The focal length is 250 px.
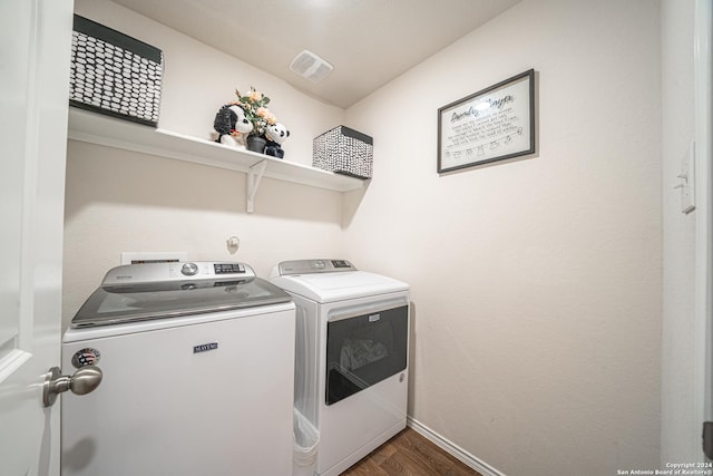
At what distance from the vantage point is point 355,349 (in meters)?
1.40

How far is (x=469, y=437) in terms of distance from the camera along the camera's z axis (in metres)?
1.40

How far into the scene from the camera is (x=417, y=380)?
168cm

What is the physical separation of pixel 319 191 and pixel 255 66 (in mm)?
996

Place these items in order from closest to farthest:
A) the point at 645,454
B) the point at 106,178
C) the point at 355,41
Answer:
the point at 645,454 < the point at 106,178 < the point at 355,41

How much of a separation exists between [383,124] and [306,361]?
1.77m

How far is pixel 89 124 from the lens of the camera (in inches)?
45.1

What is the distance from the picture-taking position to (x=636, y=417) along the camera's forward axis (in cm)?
95

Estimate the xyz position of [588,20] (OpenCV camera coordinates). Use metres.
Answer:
(1.02, -0.95, 1.08)

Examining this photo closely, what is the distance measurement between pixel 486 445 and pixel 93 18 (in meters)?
3.05

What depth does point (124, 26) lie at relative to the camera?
1343mm

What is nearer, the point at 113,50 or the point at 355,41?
the point at 113,50

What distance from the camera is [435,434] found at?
155 cm

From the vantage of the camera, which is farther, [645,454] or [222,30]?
[222,30]

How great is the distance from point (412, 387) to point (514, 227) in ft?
4.07

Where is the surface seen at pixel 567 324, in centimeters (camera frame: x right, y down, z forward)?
(95, 39, 111)

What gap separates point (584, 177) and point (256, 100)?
182 cm

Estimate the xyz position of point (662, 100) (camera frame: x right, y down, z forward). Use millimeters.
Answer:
(1129, -506, 911)

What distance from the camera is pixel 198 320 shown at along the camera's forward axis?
93cm

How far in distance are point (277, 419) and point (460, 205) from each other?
57.7 inches

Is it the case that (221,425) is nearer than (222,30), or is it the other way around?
(221,425)

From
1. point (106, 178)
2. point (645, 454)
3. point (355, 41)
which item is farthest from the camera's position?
point (355, 41)

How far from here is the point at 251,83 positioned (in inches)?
69.8
